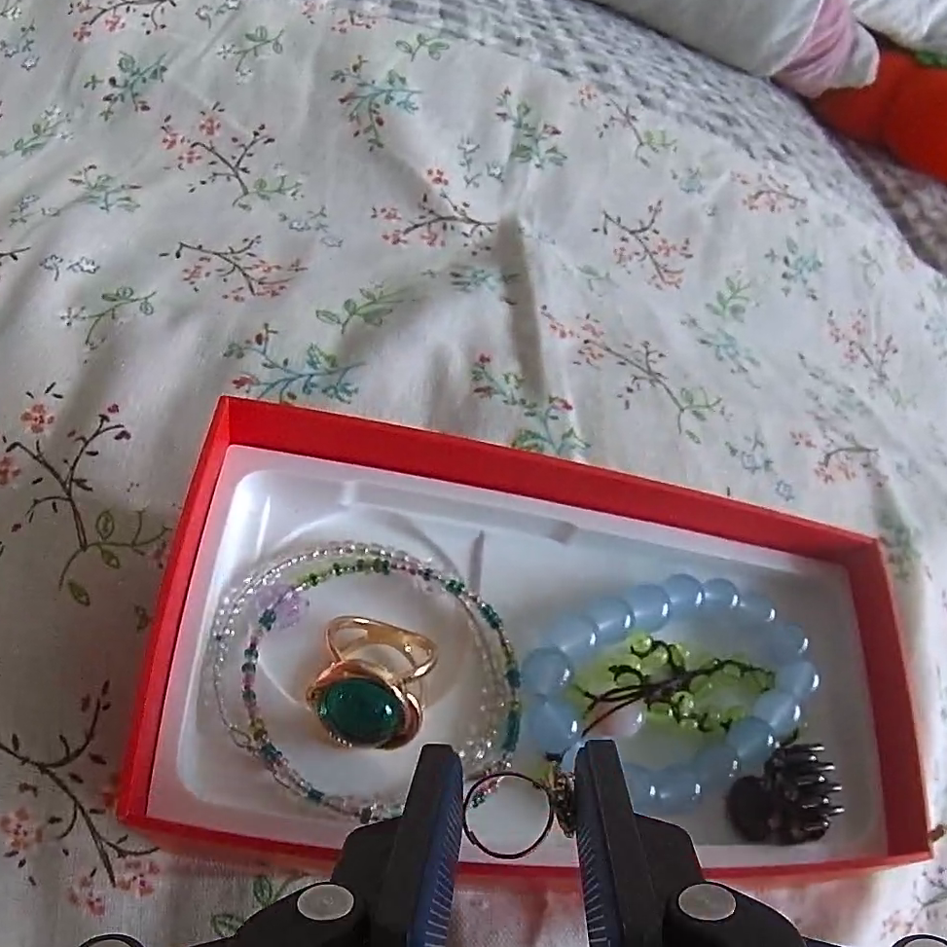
Operator: In an upside-down mirrored copy of this picture, flipped only top to bottom, which half holds the part of the red box near (283, 429): right or left?
Robot: left
Operator: If the robot turns its camera a little to the left, does the red box near (283, 429) move toward the middle of the view?
Robot: yes
